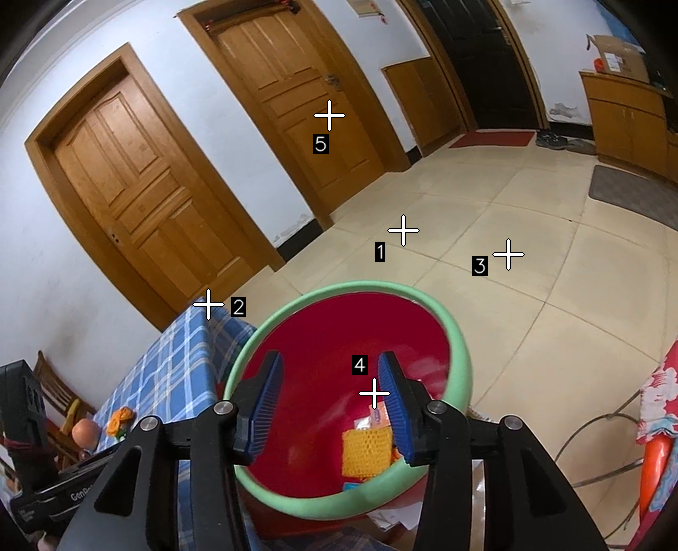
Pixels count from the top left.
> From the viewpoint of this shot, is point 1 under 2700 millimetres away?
Yes
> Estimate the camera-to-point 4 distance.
384 millimetres
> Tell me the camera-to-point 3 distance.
849 millimetres
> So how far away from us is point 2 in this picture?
469 millimetres
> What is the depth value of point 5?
1727 millimetres
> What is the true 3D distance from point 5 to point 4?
2034 millimetres
